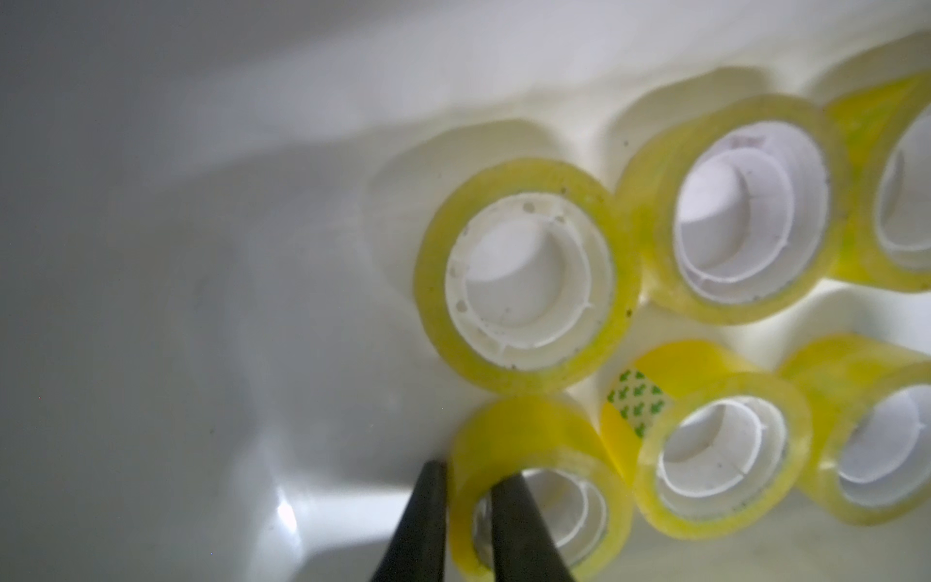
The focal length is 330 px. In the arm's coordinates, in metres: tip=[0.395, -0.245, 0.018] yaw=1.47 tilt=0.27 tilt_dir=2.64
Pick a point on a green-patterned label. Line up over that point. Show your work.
Green-patterned label: at (638, 398)
Where the gripper would land: (465, 475)
Error right in the image ≈ 0.044 m
Error up in the image ≈ 0.026 m
Image right, in the arm's axes = (cos(yaw), sin(yaw)) = (cos(1.47), sin(1.47)) = (0.101, 0.995)
Image up, in the arm's axes = (-sin(yaw), cos(yaw)) = (-0.995, 0.101)
Move = error right × image right + error up × image up = 0.044 × (0.101, 0.995) + 0.026 × (-0.995, 0.101) = (-0.021, 0.046) m
New position = tip + move = (0.395, -0.245) + (-0.021, 0.046) = (0.374, -0.199) m
Length of the move = √((-0.021)² + 0.046²) = 0.051 m
Lined up before the move (within 0.02 m)? 0.051 ≥ 0.02, so no
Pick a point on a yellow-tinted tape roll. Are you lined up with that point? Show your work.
Yellow-tinted tape roll: at (709, 488)
Where the gripper would land: (465, 475)
Error right in the image ≈ 0.065 m
Error up in the image ≈ 0.001 m
Image right, in the arm's axes = (cos(yaw), sin(yaw)) = (cos(1.47), sin(1.47)) = (0.101, 0.995)
Image up, in the arm's axes = (-sin(yaw), cos(yaw)) = (-0.995, 0.101)
Move = error right × image right + error up × image up = 0.065 × (0.101, 0.995) + 0.001 × (-0.995, 0.101) = (0.006, 0.065) m
New position = tip + move = (0.395, -0.245) + (0.006, 0.065) = (0.401, -0.180) m
Length of the move = √(0.006² + 0.065²) = 0.065 m
Lined up (within 0.02 m)? 0.065 ≥ 0.02, so no
